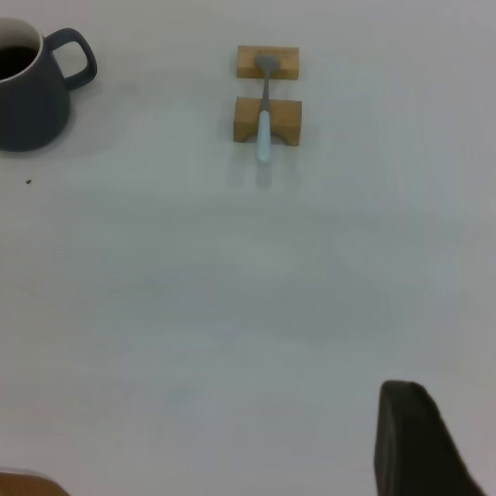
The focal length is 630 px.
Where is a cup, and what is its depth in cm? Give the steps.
Pixel: (11, 99)
Edge pixels: (6, 151), (28, 24)
Apparent size = √((28 − 6)² + (151 − 24)²) = 129 px
Physical size ≈ 11.2 cm
Distance = focal length × physical size ÷ apparent size = 630 × 11.2 ÷ 129 = 54.7 cm
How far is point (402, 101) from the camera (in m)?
0.613
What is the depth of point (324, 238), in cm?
53.4
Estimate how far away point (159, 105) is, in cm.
60.6
